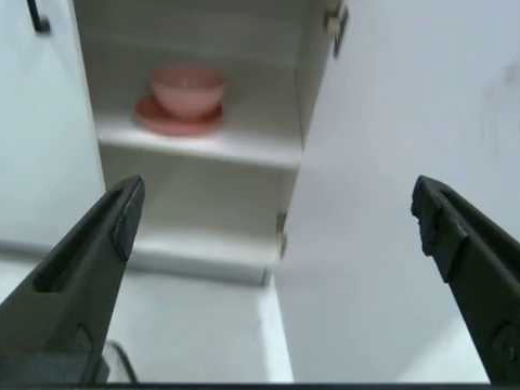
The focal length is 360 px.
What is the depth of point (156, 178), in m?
0.931
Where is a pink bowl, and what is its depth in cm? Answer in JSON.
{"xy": [191, 101], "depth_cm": 62.8}
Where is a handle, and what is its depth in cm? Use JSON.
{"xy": [42, 25], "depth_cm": 47.5}
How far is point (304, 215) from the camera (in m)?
0.599
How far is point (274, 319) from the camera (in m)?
0.819
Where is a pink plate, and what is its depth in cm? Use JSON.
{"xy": [153, 115], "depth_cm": 65.0}
